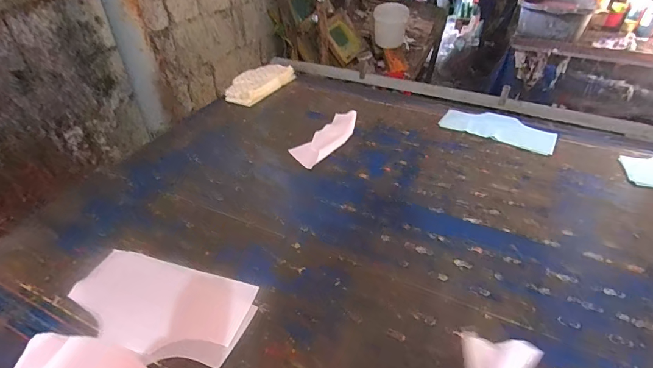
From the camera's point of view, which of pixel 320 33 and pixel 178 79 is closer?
pixel 178 79

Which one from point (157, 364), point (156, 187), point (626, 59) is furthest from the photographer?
point (626, 59)

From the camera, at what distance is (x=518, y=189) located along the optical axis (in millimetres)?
914

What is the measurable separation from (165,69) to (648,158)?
1877mm

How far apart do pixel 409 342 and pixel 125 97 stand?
60.51 inches

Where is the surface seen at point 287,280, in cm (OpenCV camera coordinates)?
(-7.5, 18.4, 71.1)

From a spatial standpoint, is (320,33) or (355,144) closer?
(355,144)

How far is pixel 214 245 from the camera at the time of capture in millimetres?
790

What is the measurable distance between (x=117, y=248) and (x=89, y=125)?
99.4cm

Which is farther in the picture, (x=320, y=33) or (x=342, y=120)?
(x=320, y=33)

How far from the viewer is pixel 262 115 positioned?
3.994 ft

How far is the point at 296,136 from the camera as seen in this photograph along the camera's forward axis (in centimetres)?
110.2

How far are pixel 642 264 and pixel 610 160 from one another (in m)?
0.390

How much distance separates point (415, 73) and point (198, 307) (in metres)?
1.878

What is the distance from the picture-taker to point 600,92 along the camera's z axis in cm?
173.8

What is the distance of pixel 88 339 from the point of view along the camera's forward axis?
0.298m

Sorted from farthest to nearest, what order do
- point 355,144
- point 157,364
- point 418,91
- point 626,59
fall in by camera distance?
point 626,59 → point 418,91 → point 355,144 → point 157,364

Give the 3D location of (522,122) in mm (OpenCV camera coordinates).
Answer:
(623, -197, 1188)

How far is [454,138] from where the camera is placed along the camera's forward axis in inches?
44.08

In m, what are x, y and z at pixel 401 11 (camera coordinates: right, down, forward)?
(0.454, -1.051, 2.273)

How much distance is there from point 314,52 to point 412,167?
61.44 inches

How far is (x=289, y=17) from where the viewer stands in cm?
232.5

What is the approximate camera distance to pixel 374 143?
3.594 feet
